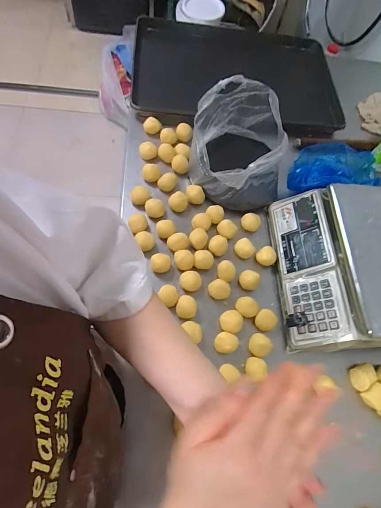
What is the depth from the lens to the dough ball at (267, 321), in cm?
62.6
